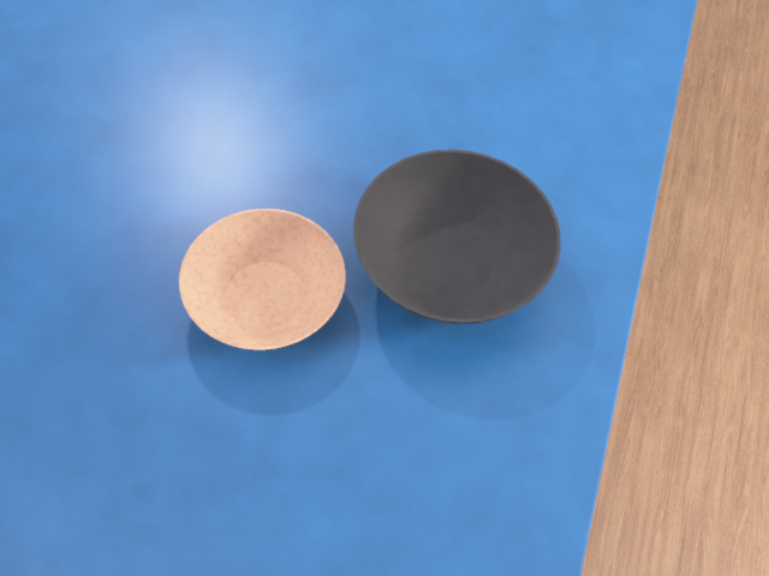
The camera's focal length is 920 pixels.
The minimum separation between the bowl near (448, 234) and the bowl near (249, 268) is 15 mm.
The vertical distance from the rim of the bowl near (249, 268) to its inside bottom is 30 mm.
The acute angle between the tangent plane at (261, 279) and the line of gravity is 90 degrees.
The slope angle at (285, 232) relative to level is 43 degrees.
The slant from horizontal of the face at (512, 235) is 42 degrees.
